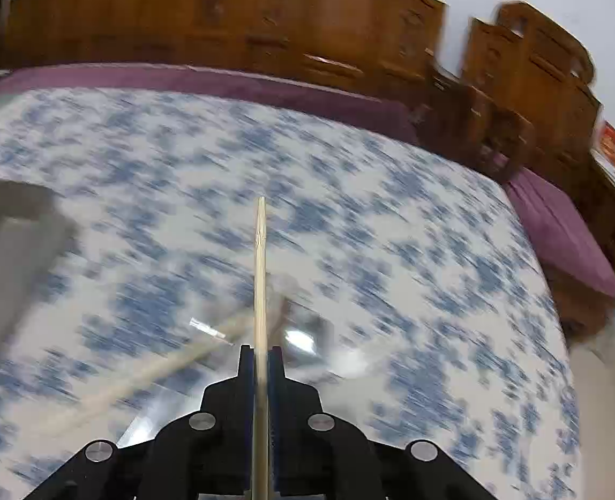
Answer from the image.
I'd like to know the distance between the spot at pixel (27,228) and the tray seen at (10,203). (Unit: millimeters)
About 37 mm.
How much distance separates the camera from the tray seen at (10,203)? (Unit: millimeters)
The depth is 243 mm.
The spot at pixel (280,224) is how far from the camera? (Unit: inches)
Close to 13.2 in.
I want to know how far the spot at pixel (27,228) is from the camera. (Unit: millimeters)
Maybe 252 mm.
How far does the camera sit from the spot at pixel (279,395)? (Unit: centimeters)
9.0 cm or so.
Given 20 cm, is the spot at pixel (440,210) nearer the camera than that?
No
